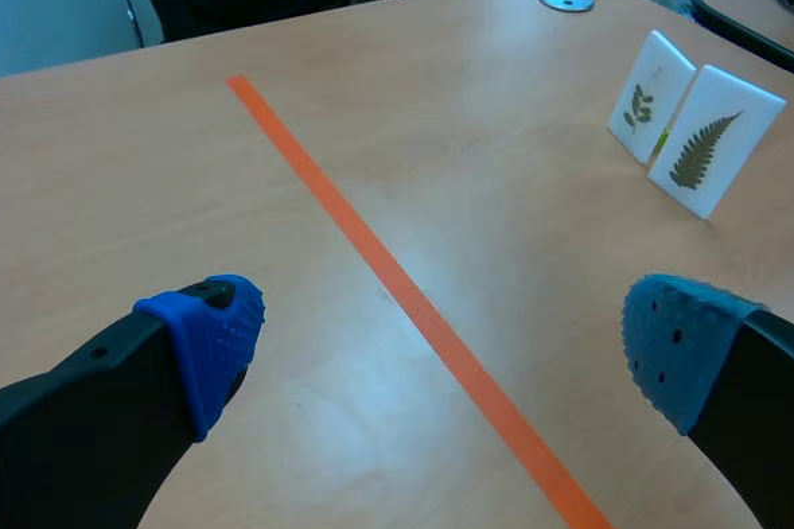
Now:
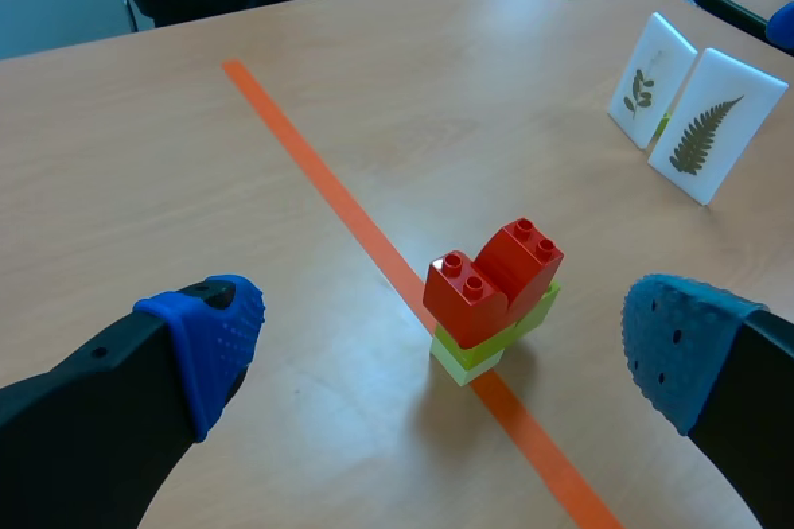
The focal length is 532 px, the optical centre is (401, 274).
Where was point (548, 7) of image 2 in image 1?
[548, 23]
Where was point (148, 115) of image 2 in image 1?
[154, 129]
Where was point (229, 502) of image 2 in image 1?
[231, 515]
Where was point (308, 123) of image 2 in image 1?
[312, 137]
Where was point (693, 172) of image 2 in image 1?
[693, 187]
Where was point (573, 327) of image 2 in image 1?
[575, 341]
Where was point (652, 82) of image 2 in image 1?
[651, 98]
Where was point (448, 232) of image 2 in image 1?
[449, 245]
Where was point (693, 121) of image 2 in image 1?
[693, 137]
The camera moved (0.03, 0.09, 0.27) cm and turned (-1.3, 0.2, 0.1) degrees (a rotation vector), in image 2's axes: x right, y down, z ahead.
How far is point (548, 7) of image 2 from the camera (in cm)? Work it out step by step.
Same point in image 1: (548, 23)
Lens distortion: small
With the camera's turn undone = (548, 23) rotated by (1.3, -0.2, -0.1) degrees = (547, 8)
Shift in x = 547 − 548 = -1 px, too small to triangulate
Estimated depth ≈ 61.5 cm
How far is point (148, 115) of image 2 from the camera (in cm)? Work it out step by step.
Same point in image 1: (154, 129)
Lens distortion: small
With the camera's turn undone = (154, 129) rotated by (1.3, -0.2, -0.1) degrees = (150, 116)
Shift in x = 150 − 148 = 2 px, too small to triangulate
Estimated depth ≈ 44.3 cm
